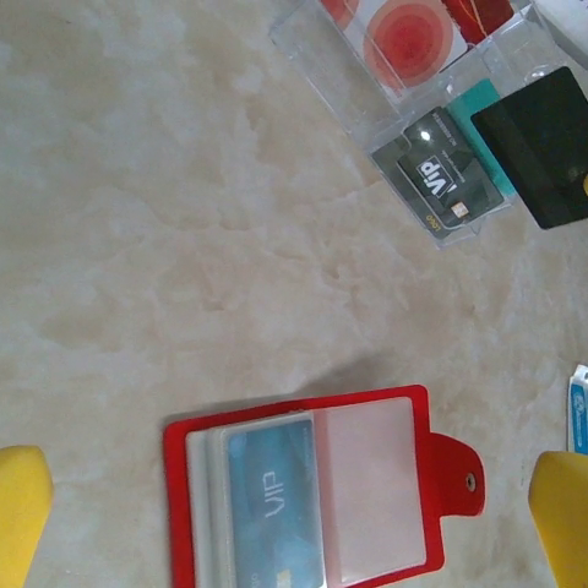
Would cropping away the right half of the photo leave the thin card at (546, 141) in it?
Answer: no
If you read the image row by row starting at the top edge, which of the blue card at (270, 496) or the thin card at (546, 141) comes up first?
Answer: the thin card
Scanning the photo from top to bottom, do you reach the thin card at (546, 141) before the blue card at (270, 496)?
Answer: yes
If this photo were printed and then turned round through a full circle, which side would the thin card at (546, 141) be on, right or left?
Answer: right
